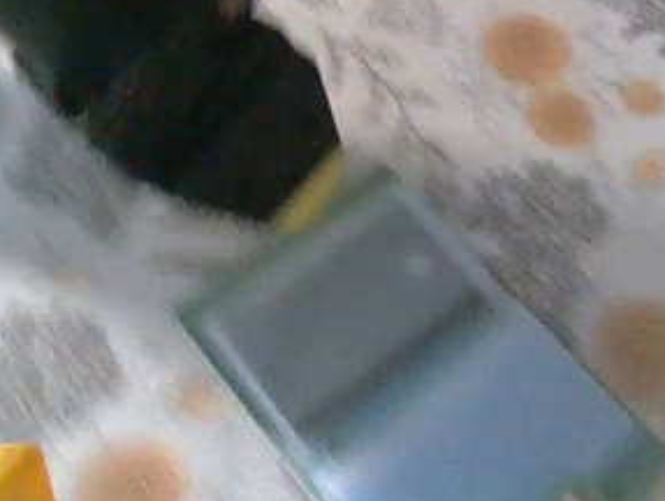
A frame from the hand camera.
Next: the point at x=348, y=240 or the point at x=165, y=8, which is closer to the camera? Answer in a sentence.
That's the point at x=165, y=8.
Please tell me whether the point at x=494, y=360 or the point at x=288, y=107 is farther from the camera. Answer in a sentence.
It's the point at x=494, y=360.
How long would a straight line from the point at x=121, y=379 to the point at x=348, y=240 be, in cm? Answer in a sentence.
The distance is about 10.0 cm.
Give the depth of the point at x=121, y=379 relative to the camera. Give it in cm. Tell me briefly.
34.5 cm or so.
